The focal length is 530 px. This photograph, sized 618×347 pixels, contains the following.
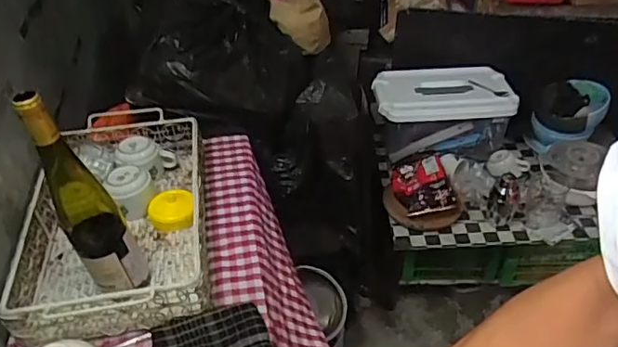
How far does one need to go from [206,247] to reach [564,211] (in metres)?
0.95

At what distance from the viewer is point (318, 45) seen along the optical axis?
4.119ft

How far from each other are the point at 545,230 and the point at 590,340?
1.02m

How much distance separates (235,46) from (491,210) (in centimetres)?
73.7

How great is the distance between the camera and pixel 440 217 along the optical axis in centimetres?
131.2

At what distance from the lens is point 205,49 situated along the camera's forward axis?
1.07m

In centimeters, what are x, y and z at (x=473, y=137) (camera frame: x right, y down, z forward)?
(45.5, -9.9, 146.4)

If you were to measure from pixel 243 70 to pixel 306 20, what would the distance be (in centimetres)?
23.2

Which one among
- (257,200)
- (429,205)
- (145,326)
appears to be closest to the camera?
(145,326)

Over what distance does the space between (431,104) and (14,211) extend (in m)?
1.01

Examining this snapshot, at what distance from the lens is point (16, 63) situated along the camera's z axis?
0.86m

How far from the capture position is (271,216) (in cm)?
95.1

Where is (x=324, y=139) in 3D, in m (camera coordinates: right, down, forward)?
(0.034, -0.072, 1.141)

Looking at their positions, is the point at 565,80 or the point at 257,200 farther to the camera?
the point at 565,80

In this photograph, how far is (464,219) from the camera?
1359mm

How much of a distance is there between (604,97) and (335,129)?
83.2 cm

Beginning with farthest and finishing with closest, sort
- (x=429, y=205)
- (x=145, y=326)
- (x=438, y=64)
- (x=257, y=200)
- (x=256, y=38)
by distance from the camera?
(x=438, y=64)
(x=429, y=205)
(x=256, y=38)
(x=257, y=200)
(x=145, y=326)

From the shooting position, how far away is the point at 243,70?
1.07 metres

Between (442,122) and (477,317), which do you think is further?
(477,317)

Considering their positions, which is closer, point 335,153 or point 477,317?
point 335,153

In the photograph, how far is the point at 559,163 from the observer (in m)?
1.34

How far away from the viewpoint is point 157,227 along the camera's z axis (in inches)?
33.59

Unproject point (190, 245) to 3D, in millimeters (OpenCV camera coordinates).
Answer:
(-184, 111, 829)
